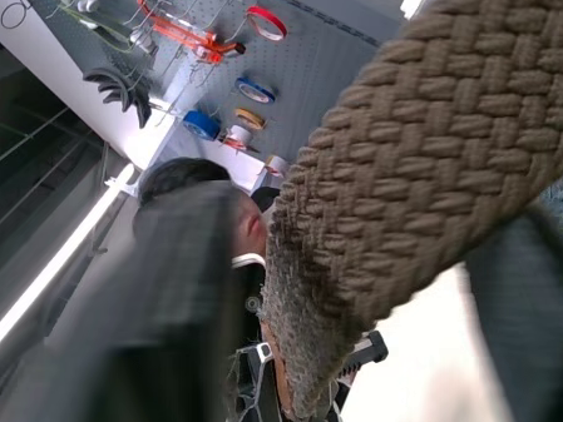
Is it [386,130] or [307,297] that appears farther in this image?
[307,297]

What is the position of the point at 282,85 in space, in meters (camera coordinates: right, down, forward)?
(0.000, -0.315, 1.218)

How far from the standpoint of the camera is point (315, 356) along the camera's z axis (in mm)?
99

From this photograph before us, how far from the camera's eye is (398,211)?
0.237ft

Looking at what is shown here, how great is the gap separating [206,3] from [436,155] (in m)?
1.07

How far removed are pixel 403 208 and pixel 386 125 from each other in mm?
12

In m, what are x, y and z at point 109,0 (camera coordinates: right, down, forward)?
(-0.424, -0.518, 1.194)

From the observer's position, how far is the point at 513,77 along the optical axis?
0.204 feet

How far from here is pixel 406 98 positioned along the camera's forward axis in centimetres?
6.7

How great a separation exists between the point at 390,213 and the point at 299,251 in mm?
22

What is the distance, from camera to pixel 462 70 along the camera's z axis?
63 mm

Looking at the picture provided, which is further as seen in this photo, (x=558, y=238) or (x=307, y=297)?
(x=307, y=297)

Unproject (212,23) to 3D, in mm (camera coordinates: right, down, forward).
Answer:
(-158, -423, 1087)

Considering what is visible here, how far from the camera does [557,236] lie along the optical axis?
65 millimetres

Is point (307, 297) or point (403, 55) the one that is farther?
point (307, 297)

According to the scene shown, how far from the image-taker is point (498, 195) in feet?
0.21

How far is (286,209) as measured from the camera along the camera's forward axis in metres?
0.09

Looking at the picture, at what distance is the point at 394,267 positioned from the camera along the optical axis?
7.4 centimetres

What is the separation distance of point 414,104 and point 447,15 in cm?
1.3

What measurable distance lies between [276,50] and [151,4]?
320 mm
